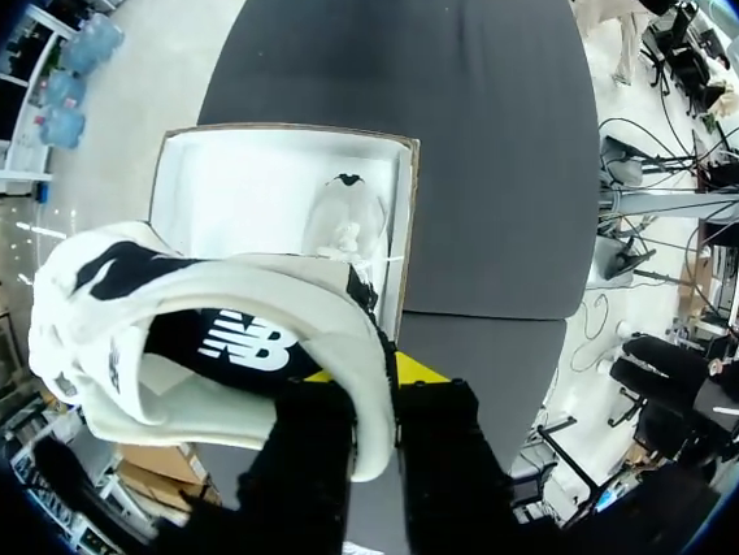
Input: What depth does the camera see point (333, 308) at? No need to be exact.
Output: 10 cm.
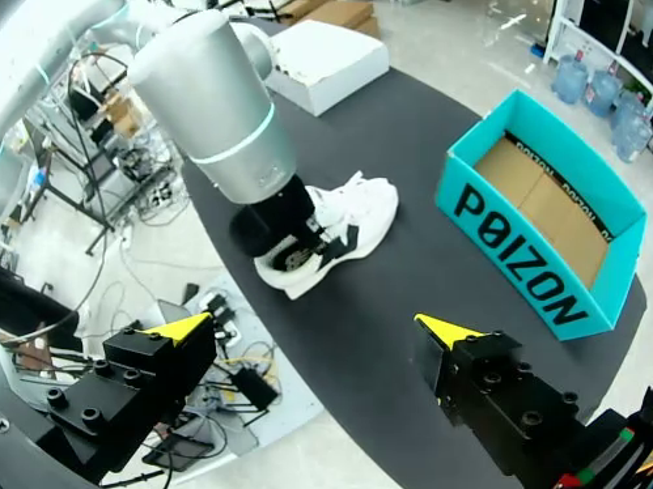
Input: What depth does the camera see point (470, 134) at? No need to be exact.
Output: 40 cm.
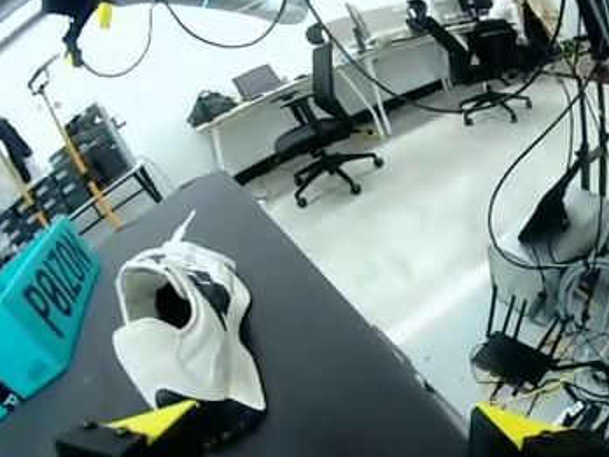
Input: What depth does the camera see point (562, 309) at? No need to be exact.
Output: 81 cm.
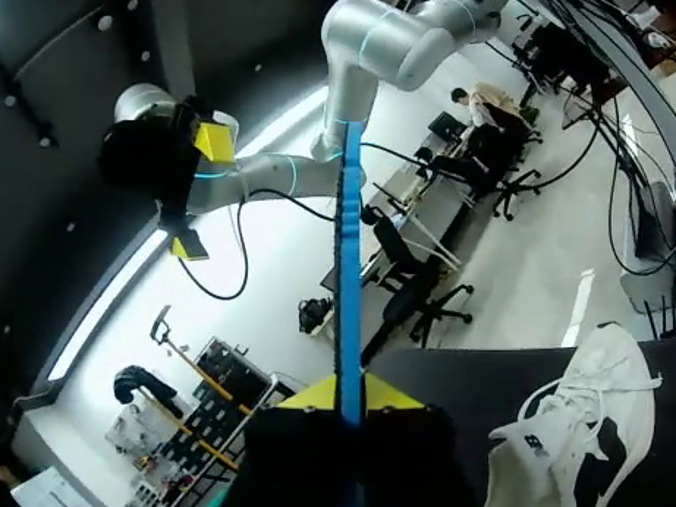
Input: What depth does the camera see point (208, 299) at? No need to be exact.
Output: 301 cm.
